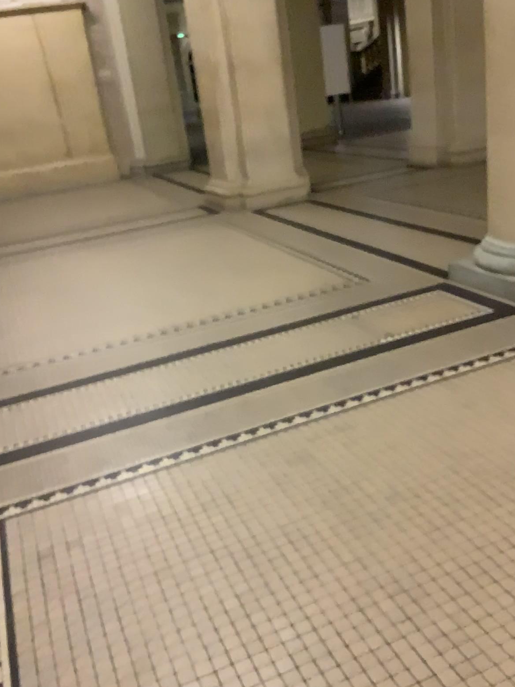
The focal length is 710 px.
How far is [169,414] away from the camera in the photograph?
3082 mm

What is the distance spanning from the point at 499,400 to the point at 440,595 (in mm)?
1127

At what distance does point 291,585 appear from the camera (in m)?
1.93

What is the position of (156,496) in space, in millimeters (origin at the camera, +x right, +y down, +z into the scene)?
(-350, 531, 2469)

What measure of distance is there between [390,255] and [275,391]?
210 centimetres

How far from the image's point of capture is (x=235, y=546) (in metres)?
2.14

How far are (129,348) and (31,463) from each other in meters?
1.22

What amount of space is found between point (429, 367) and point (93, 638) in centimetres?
186

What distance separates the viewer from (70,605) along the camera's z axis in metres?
1.99

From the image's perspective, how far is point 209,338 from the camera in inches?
154

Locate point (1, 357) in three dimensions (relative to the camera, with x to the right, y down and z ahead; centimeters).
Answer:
(-145, 8, 404)

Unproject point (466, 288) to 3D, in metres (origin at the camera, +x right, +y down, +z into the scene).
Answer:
(1.19, -0.31, 4.00)

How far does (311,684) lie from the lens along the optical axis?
1.62 m

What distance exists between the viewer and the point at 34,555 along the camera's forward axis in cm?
223

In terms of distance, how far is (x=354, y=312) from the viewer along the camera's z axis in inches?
156

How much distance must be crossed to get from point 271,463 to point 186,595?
2.32 feet

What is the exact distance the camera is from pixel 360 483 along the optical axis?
2359 millimetres

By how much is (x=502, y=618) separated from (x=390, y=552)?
1.22 feet
